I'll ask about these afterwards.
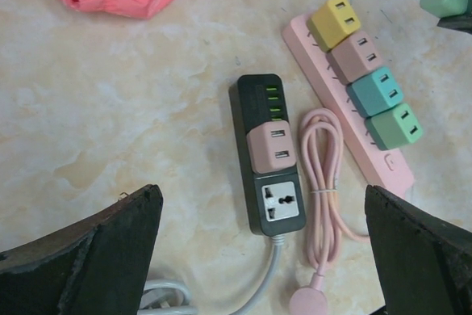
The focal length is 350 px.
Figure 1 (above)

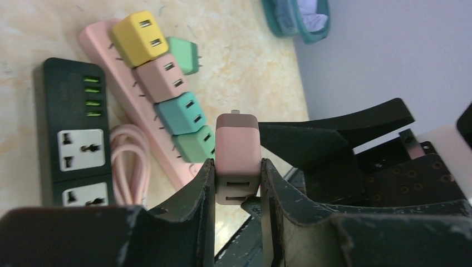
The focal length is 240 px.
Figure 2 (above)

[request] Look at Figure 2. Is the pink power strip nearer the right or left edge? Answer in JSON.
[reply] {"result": "left"}
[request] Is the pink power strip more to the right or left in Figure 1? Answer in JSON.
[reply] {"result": "right"}
